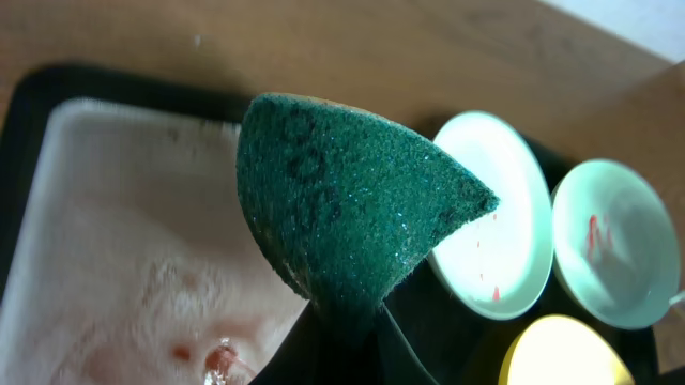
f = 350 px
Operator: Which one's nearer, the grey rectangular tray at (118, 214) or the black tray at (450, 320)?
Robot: The grey rectangular tray.
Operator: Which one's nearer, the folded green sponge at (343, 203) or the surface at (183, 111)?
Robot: The folded green sponge at (343, 203).
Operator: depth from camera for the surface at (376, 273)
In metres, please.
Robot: 0.081 metres.
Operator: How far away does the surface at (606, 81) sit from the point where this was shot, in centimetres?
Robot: 60.7 centimetres.
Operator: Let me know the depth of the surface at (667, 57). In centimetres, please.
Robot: 81.3 centimetres.
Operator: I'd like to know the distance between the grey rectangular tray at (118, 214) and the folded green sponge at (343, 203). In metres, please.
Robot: 0.181 metres.
